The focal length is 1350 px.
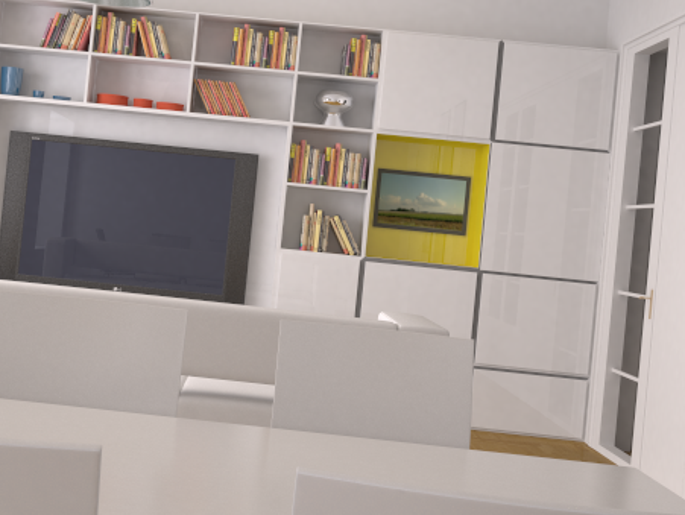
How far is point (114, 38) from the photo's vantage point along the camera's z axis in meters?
8.60

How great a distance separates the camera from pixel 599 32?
29.9 feet

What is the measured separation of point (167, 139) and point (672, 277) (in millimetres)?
3387

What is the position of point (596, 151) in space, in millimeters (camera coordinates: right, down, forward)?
(1592, -679, 8753)

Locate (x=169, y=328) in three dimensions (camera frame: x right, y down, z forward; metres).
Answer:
(-0.43, 0.18, 3.31)

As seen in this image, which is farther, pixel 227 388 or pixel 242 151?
pixel 242 151

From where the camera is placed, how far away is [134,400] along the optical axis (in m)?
3.26

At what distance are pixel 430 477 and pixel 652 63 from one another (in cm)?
643

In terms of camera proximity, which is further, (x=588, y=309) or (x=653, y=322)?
(x=588, y=309)

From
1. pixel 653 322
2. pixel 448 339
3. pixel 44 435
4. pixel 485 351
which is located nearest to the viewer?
pixel 44 435

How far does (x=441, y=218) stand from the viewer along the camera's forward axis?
29.5 feet

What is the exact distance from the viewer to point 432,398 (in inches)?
131

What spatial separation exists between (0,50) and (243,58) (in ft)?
5.38

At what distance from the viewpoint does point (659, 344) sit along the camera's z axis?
739 centimetres

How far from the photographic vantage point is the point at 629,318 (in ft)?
28.0

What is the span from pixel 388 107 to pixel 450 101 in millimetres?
395

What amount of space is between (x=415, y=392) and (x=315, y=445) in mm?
629

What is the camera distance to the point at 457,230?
29.5ft

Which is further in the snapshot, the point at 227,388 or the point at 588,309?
the point at 588,309

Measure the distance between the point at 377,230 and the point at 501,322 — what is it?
999 millimetres

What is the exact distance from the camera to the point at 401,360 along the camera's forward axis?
3.36 meters

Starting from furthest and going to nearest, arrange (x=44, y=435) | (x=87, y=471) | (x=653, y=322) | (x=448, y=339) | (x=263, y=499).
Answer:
(x=653, y=322) > (x=448, y=339) > (x=44, y=435) > (x=263, y=499) > (x=87, y=471)

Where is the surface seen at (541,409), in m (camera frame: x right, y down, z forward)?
(1.23, 0.95, 8.75)
